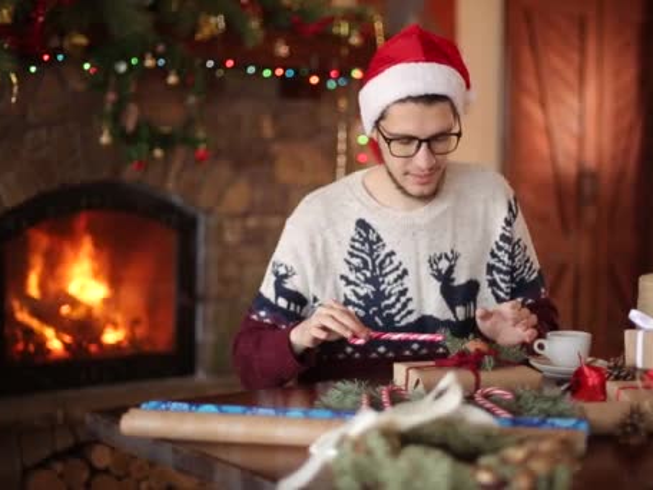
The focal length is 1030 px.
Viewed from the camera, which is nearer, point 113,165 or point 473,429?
point 473,429

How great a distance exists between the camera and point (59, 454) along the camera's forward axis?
128 inches

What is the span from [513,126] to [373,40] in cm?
113

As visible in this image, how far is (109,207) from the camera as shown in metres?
3.41

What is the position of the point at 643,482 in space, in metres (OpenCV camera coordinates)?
(0.35, 0.26, 1.14)

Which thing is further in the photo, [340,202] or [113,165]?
[113,165]

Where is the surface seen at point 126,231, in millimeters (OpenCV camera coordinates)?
(-670, -46, 3475)

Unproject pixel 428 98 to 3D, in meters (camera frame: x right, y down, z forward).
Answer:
(0.20, -0.29, 2.06)

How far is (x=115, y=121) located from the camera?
10.5 feet

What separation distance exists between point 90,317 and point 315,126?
3.33ft

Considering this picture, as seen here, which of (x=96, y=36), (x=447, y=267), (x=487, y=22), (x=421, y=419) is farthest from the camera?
(x=487, y=22)

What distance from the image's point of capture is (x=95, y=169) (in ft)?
10.7

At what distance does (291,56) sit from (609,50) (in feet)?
6.90

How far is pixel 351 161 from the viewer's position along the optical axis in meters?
3.72

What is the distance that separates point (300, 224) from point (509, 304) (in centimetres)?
50

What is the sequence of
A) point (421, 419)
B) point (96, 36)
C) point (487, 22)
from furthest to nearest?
point (487, 22) → point (96, 36) → point (421, 419)

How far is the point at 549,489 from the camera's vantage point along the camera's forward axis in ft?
3.21

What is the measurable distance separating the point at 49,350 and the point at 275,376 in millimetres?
1670

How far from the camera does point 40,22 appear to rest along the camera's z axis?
2.91 m

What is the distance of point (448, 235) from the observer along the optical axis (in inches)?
85.8

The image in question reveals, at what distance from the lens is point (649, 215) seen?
520 centimetres

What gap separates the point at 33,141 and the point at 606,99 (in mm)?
2857

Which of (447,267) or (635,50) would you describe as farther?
(635,50)
